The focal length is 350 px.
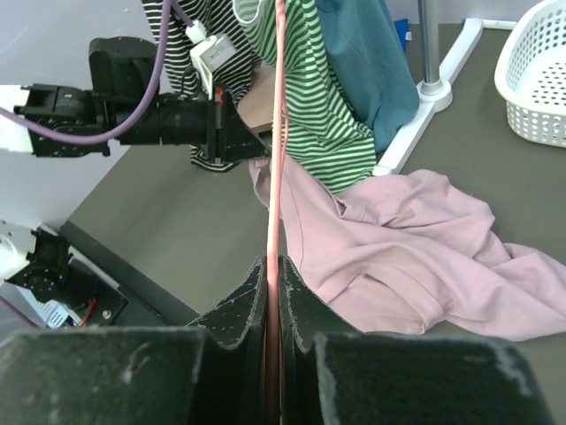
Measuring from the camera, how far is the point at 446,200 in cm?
45.6

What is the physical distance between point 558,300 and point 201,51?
0.461m

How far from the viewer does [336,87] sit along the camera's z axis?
0.498 metres

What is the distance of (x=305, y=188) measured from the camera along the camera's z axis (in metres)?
0.487

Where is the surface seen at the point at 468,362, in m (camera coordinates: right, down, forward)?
(0.017, 0.014, 0.032)

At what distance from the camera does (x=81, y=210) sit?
78.5 centimetres

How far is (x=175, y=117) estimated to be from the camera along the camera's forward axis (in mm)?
420

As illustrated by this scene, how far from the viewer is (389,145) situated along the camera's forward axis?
0.550 m

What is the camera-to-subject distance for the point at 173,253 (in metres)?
0.609

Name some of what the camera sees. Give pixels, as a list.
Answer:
- hanger (276, 133)

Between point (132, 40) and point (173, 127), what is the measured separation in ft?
0.331

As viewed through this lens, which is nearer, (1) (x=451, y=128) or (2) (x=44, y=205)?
(1) (x=451, y=128)

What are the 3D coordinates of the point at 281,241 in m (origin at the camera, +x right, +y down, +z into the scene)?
(-0.002, 0.040, 0.536)

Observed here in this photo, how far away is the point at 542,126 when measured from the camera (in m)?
0.435

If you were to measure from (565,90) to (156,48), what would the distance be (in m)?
0.565

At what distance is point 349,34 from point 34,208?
791mm

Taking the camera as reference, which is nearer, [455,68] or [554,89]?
[554,89]
